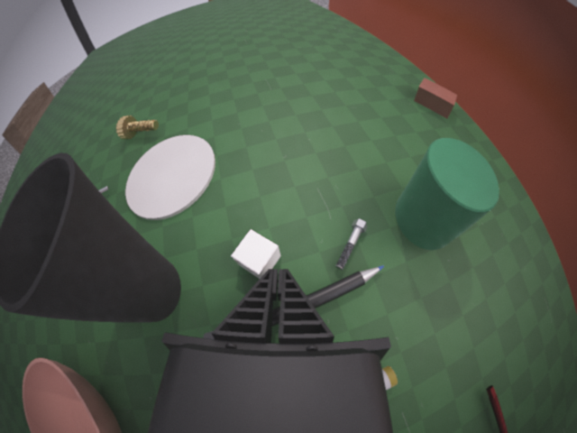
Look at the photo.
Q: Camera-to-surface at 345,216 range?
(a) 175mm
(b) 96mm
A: a
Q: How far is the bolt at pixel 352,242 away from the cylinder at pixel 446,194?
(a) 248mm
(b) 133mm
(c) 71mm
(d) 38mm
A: c
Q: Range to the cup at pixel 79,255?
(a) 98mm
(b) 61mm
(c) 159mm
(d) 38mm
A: b
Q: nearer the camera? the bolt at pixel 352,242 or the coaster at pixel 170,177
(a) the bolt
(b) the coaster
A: a
